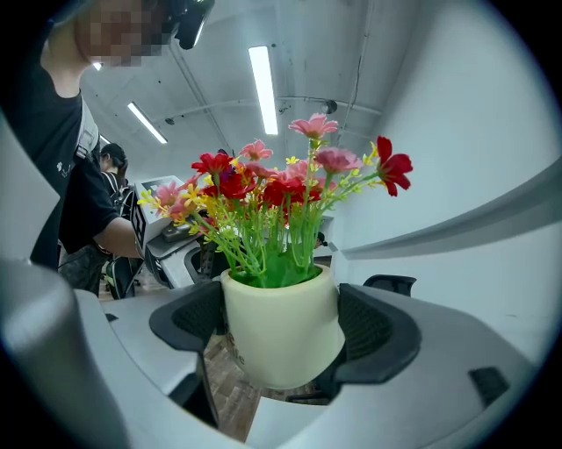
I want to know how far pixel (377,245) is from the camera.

139.1 centimetres

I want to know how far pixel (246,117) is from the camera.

214.0 centimetres

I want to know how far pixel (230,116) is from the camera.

212.8 centimetres

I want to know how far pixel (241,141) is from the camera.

280.1 centimetres

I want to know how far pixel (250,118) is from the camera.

215.2 centimetres

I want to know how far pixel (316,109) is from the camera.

156.9 centimetres

